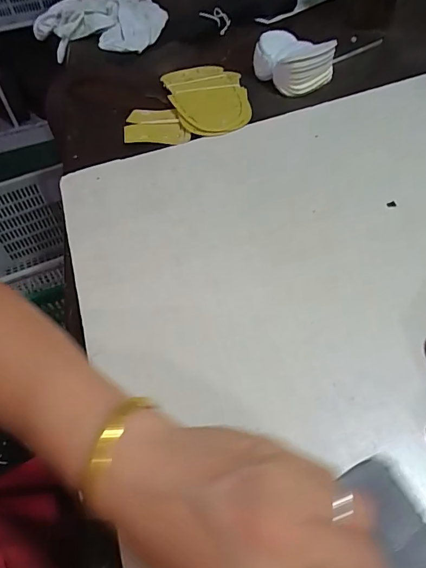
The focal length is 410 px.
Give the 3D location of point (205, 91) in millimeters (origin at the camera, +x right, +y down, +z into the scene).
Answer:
(-10, -264, 560)

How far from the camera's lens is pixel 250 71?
61.3cm

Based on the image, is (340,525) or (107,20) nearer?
(340,525)

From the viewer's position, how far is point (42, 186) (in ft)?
4.339

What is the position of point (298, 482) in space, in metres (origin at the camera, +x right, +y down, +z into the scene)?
(0.039, 0.090, 0.187)

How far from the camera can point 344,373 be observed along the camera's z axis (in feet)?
0.952

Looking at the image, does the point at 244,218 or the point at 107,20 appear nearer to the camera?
the point at 244,218

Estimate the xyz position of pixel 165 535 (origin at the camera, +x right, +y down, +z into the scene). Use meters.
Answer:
(-0.021, 0.109, 0.178)

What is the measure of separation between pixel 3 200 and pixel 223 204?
1.126 metres

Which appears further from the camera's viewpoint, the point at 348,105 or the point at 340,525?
the point at 348,105

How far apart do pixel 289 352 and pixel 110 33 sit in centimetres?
72.1

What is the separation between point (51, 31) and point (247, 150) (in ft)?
2.050

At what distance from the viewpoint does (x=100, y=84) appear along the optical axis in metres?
0.614

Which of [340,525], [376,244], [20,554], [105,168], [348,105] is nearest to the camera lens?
[340,525]

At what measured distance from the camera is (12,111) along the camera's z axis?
196.2 cm

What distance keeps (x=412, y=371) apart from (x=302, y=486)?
0.147 meters

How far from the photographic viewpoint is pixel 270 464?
18.9 cm

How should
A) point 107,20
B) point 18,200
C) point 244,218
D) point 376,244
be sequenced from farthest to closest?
point 18,200 → point 107,20 → point 244,218 → point 376,244

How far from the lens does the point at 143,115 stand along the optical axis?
21.37 inches

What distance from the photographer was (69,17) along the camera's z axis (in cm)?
77.1

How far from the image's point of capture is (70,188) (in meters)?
0.465

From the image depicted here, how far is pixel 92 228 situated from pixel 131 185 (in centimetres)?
7.6

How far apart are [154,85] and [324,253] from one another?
0.387 meters
